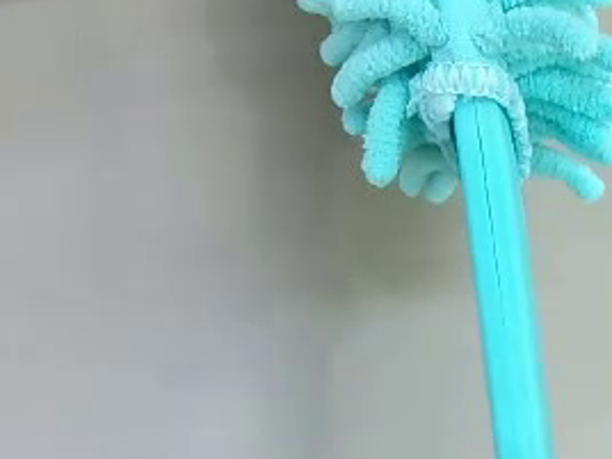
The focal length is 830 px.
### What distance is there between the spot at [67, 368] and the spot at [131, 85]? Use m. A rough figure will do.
0.10 m

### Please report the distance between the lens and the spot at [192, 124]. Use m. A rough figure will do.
0.28 m

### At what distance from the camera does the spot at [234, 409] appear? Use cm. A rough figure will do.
25 cm

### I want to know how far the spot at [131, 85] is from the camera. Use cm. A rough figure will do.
28 cm

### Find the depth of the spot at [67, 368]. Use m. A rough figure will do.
0.25 m

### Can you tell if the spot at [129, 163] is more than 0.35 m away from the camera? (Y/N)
N

